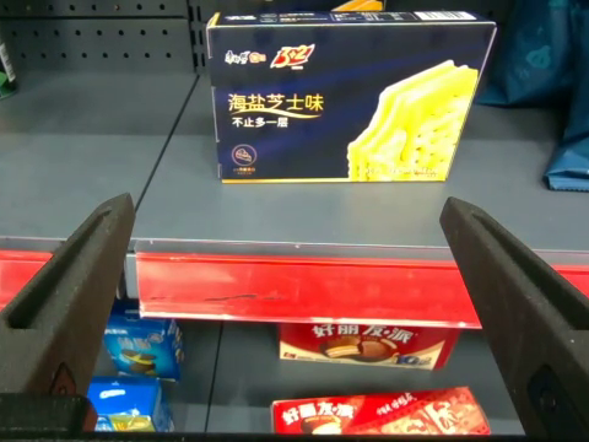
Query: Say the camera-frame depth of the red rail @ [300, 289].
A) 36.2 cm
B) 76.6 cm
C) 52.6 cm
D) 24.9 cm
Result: D
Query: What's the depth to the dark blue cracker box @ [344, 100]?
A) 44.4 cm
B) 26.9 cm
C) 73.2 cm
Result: B
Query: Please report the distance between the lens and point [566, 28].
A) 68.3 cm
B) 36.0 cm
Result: B
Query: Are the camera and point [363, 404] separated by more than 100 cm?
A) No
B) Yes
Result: A
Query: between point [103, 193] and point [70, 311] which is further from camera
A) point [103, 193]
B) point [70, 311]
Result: A
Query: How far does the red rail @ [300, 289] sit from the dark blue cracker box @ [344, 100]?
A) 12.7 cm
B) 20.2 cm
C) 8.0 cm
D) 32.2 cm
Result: A
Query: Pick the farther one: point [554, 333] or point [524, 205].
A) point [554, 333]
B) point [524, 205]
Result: B
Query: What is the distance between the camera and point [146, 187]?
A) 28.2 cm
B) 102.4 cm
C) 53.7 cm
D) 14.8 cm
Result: A
